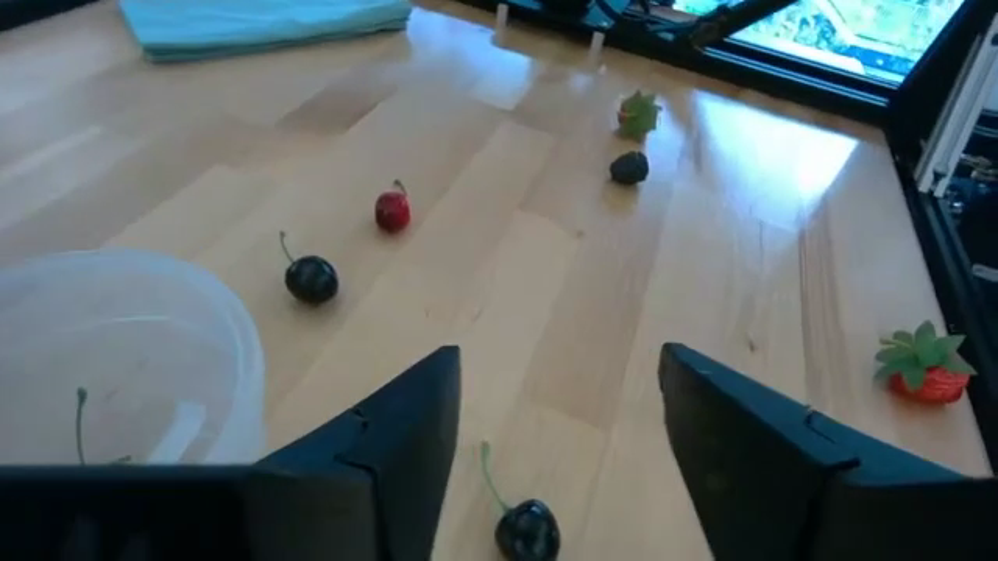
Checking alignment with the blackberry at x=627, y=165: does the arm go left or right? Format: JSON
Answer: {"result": "right"}
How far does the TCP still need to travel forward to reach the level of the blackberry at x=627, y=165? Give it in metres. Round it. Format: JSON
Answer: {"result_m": 0.27}
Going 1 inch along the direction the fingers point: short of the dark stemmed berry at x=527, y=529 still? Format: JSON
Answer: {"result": true}
